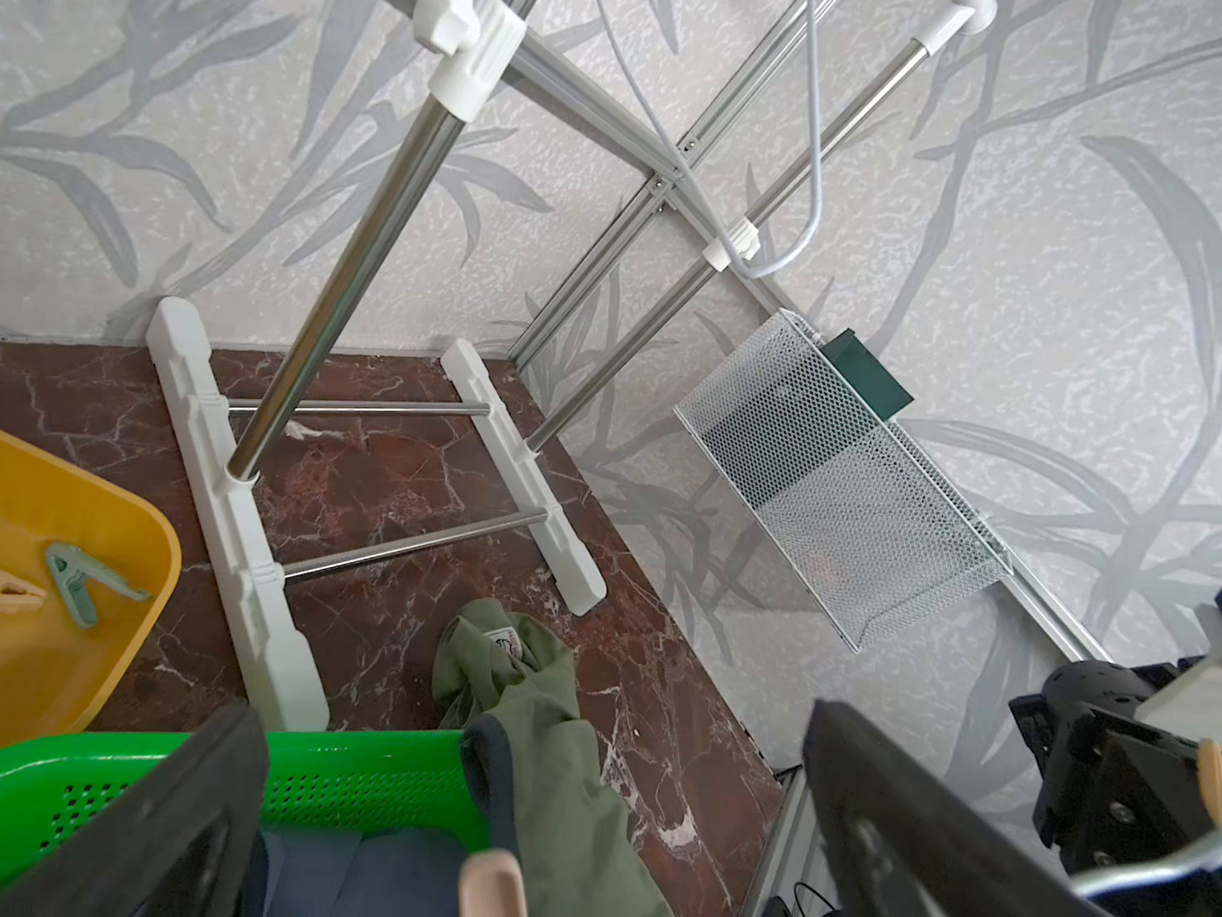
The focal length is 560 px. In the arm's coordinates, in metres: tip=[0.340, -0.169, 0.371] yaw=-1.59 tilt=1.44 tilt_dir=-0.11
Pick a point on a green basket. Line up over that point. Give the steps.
Green basket: pixel (1, 811)
Spot straight below the gripper: below the picture
Gap right in the picture ~ -0.082 m
Gap up in the picture ~ 0.052 m
Picture right, in the arm's axes = (cos(yaw), sin(yaw)) = (cos(-1.59), sin(-1.59)) = (-0.019, -1.000)
Picture up, in the arm's axes = (-sin(yaw), cos(yaw)) = (1.000, -0.019)
Move = gap right * picture right + gap up * picture up = -0.082 * (-0.019, -1.000) + 0.052 * (1.000, -0.019) = (0.054, 0.081) m
Target = tip + move = (0.340, -0.169) + (0.054, 0.081) = (0.394, -0.088) m
Length of the move = sqrt(0.054**2 + 0.081**2) = 0.097 m
Lined up to begin with (within 0.02 m)? 0.097 >= 0.02, so no
